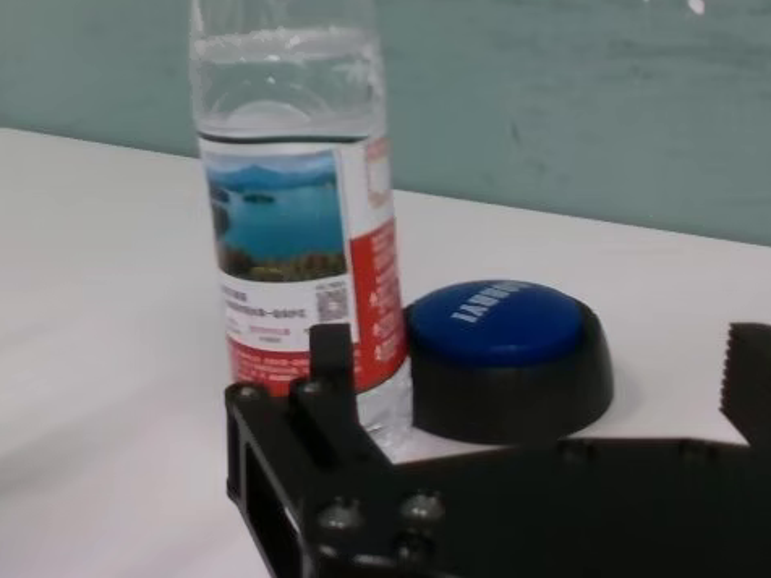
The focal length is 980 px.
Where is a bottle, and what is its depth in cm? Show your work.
Location: (284, 44)
Endpoints: (199, 134), (385, 118)
Size in the image = √((385 - 199)² + (134 - 118)²) = 187 px
True size ≈ 6.0 cm
Depth = focal length × true size / size in the image = 980 × 6.0 / 187 = 31.4 cm
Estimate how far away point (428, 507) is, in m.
0.108
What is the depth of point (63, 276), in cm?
57.4
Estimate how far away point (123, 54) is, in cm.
84.8
